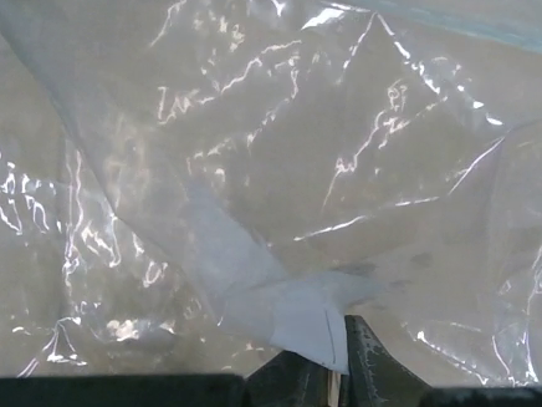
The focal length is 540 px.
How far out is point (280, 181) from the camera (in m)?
0.182

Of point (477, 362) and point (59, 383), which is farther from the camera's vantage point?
point (477, 362)

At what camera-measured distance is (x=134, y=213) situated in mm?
187

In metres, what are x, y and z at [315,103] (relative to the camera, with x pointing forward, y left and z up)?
(0.178, -0.015, 0.033)

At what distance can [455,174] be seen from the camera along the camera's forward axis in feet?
0.566

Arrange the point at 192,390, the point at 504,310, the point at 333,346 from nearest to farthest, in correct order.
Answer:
the point at 192,390
the point at 333,346
the point at 504,310

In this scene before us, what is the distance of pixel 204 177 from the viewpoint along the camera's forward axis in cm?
18.5

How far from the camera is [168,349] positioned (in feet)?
0.626

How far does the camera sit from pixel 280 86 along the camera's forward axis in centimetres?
17.9

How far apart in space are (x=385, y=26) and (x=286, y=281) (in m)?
0.091

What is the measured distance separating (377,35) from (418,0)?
17 mm

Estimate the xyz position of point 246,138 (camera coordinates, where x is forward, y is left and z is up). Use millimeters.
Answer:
(182, 7, 22)

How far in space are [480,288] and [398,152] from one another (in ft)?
0.176

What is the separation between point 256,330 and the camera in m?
0.178

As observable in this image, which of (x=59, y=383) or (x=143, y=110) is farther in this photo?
(x=143, y=110)

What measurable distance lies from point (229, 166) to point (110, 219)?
1.72 inches

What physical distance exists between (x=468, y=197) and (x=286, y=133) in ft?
0.210

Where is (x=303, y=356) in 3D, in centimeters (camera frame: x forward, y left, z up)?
(10.5, -0.7, -3.0)

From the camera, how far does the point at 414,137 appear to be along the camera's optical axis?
174 mm

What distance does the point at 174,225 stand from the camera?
18.6 cm

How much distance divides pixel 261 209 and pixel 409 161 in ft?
0.170

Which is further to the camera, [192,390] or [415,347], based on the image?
[415,347]

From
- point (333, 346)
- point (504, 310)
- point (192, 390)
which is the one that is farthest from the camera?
point (504, 310)
